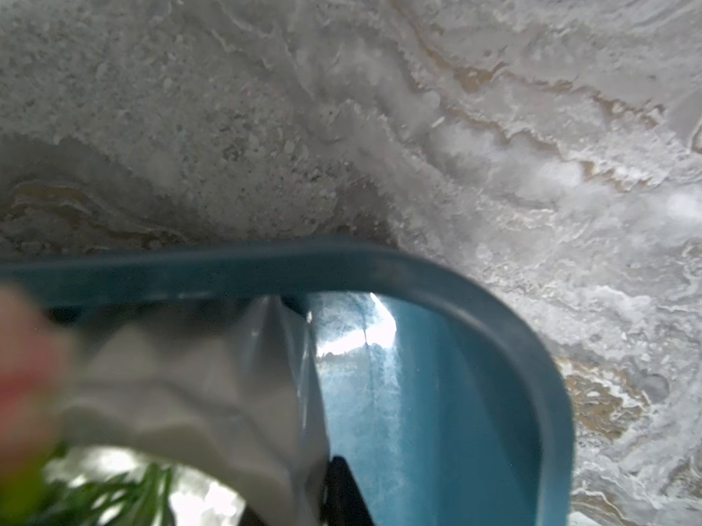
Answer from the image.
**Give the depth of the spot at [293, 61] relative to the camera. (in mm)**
approximately 121 mm

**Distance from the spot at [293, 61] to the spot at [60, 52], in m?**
approximately 0.077 m

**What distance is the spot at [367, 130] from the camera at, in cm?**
approximately 13.0 cm

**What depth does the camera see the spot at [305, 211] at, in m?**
approximately 0.135 m

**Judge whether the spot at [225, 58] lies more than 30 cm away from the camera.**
no

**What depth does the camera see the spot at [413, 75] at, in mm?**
approximately 126 mm

